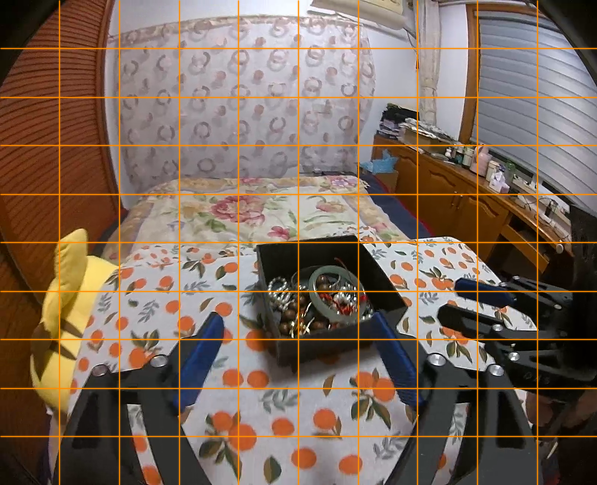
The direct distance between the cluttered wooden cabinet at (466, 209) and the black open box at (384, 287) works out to 140 centimeters.
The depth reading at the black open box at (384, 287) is 23 centimeters.
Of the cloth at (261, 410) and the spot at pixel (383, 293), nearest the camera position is the cloth at (261, 410).
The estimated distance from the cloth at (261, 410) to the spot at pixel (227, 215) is 92 centimeters.
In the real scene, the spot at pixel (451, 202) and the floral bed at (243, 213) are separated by 133 centimeters, point to point.
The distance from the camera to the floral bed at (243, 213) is 101 centimeters.
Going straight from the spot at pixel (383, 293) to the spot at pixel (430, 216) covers 158 centimeters.
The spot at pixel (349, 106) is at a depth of 173 centimeters.
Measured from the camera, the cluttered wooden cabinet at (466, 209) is 116 centimeters away.
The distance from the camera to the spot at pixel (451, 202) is 128 centimeters.
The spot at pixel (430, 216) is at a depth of 150 centimeters.
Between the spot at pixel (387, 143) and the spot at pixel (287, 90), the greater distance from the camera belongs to the spot at pixel (387, 143).
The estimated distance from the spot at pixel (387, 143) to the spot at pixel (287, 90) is 103 centimeters.
